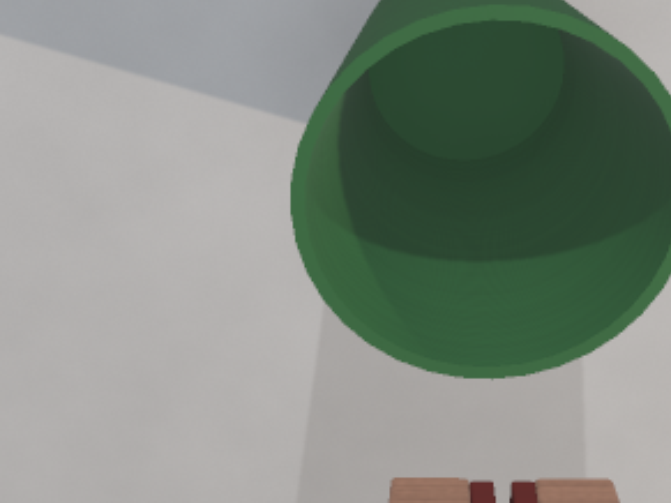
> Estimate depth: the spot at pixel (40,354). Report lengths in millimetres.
approx. 399 mm
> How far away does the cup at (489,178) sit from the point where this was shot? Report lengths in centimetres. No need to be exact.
approx. 35 cm
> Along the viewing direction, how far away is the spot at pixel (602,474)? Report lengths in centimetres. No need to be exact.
approx. 41 cm
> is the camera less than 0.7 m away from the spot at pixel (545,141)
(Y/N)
Y
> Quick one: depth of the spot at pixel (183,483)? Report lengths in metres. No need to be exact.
approx. 0.42 m
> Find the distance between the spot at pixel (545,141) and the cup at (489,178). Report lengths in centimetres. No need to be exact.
approx. 2 cm
